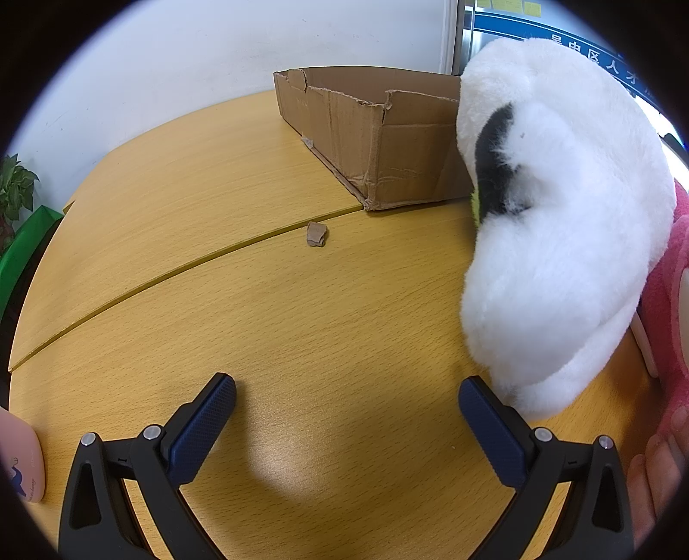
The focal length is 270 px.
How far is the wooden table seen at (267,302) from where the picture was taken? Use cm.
13.9 cm

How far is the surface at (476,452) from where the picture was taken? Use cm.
9.3 cm

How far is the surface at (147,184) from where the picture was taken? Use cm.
23.9 cm

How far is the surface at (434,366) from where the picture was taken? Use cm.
11.9 cm

